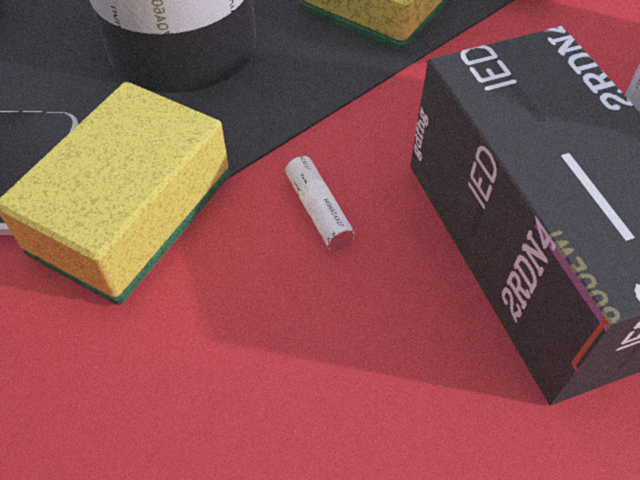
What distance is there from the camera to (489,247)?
0.924 feet

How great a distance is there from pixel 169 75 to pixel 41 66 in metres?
0.083

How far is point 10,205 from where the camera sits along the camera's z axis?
27.8 centimetres

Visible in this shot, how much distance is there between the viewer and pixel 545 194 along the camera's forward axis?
0.798 feet

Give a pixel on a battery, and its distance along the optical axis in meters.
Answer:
[319, 203], 0.313 meters

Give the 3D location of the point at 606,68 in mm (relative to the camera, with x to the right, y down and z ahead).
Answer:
(166, -100, 388)

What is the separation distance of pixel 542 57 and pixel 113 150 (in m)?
0.191

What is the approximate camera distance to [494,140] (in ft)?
0.848

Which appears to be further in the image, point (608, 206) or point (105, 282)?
point (105, 282)

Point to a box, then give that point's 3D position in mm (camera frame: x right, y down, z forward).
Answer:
(541,200), at (80, -14, 242)

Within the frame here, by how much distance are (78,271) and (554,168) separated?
19.9cm

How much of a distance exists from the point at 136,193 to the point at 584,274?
0.178m

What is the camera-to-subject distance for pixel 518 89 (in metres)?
0.275

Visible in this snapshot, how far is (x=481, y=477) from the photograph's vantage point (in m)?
0.255

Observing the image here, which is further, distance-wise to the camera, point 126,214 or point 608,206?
point 126,214

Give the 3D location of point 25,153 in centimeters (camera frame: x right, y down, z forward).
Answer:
(-14.8, -4.3, 33.6)

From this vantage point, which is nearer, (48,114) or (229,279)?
(229,279)

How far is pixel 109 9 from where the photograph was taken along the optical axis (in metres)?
0.337

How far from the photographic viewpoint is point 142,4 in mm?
326
